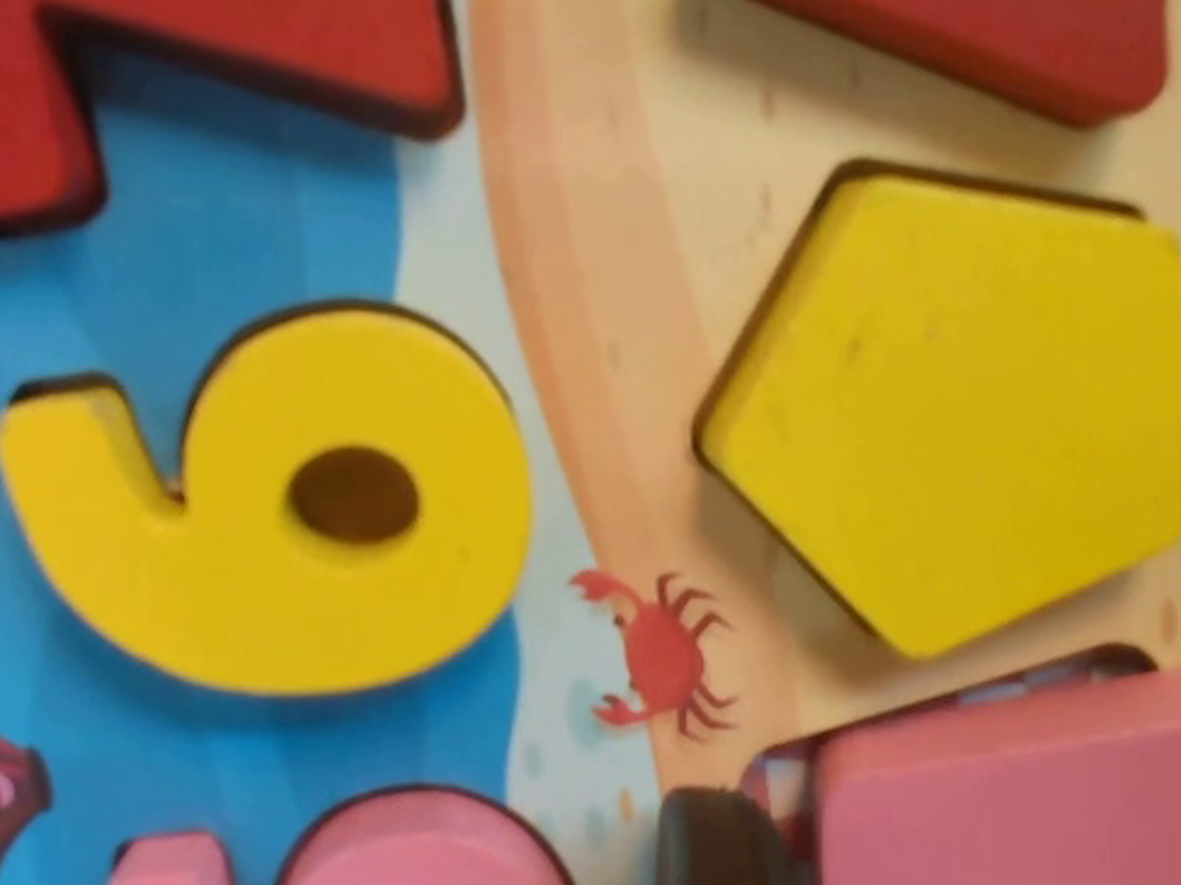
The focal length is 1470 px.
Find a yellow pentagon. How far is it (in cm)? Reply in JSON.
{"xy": [959, 394], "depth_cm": 10.7}
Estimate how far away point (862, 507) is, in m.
0.11
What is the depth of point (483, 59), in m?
0.11
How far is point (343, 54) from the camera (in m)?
0.10
